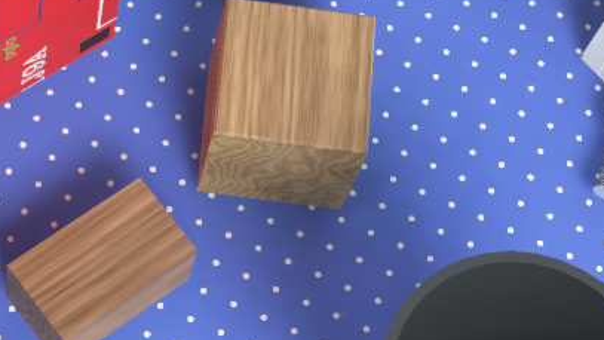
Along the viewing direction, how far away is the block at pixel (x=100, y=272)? That's 0.555 m.
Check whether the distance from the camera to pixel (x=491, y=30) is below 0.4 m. no
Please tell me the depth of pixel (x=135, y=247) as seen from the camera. That's 0.560 m.
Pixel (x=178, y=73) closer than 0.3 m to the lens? no
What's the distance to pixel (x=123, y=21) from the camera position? The camera is 0.619 m from pixel (x=123, y=21).
